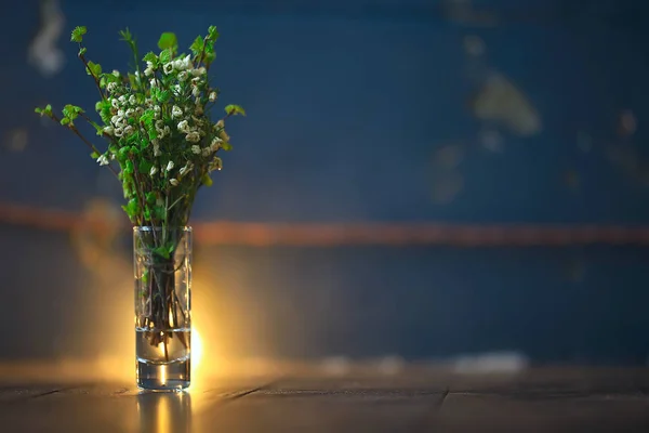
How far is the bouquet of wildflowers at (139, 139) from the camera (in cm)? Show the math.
Edges: (35, 110), (244, 110)
Real span ~ 18.6 cm
Span in pixels = 244 - 35 = 209 px
Focal length ~ 1710 px
Distance from the camera = focal length * real span / span in pixels = 1710 * 18.6 / 209 = 152.2 cm
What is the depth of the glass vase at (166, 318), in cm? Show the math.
Edges: (163, 227), (161, 390)
Real span ~ 14.6 cm
Span in pixels = sqrt((163 - 161)**2 + (390 - 227)**2) = 163 px
Distance from the camera = focal length * real span / span in pixels = 1710 * 14.6 / 163 = 153.2 cm
